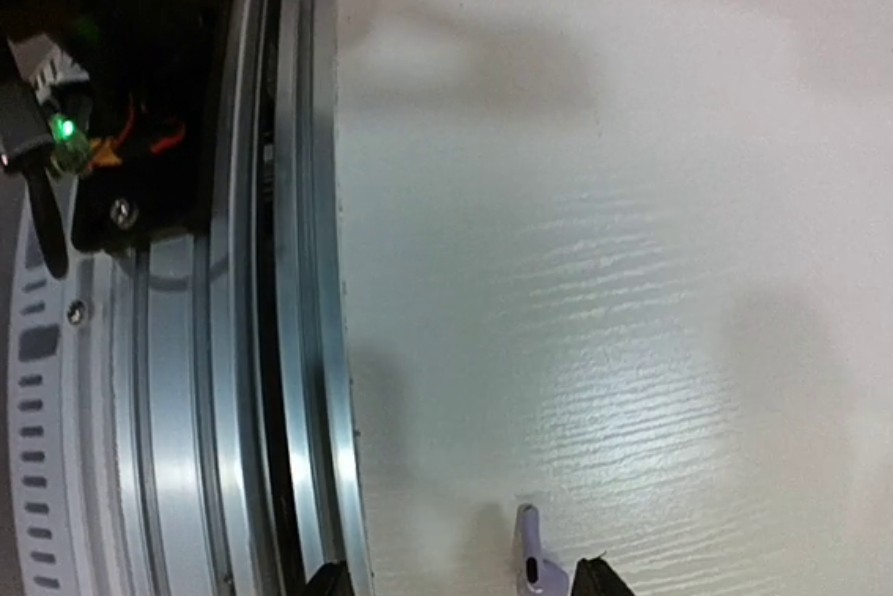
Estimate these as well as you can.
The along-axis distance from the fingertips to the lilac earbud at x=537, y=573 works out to 3.9 cm.
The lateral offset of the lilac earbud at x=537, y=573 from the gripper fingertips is 2.4 cm to the right.
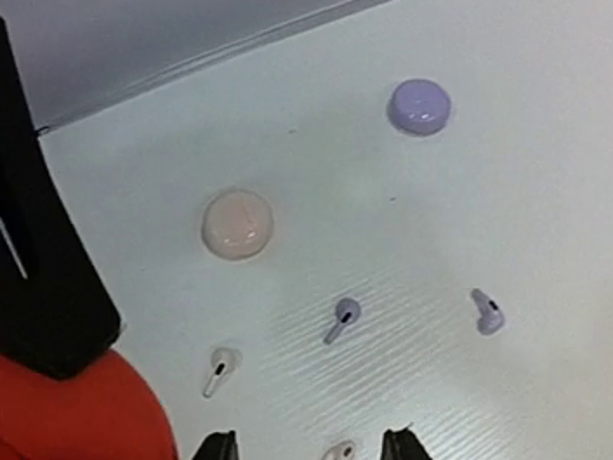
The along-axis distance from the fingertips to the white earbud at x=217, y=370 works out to 19.9 cm.
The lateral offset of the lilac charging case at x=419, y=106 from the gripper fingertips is 9.5 cm to the right.
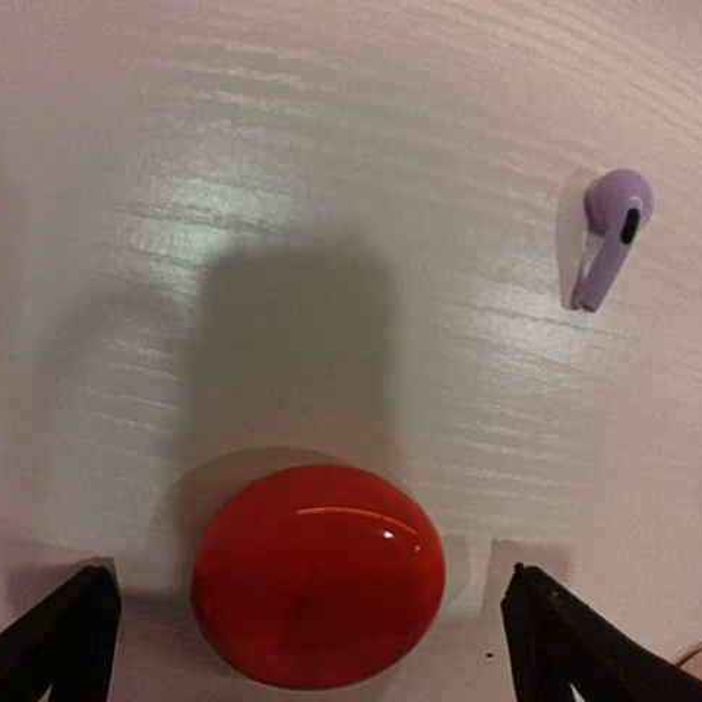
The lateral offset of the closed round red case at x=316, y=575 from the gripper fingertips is 0.1 cm to the right.
